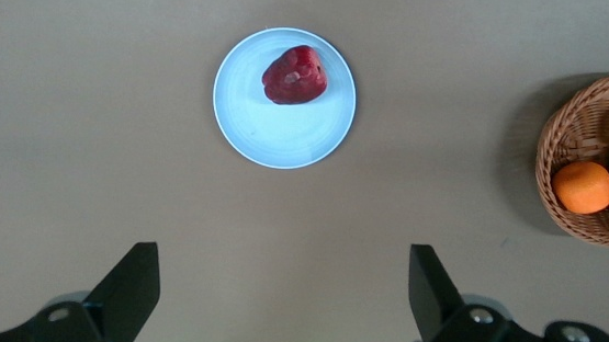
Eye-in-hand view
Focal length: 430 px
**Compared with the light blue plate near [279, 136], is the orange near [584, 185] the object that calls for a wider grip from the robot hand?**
no

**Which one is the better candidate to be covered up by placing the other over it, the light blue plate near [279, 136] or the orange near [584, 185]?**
the orange

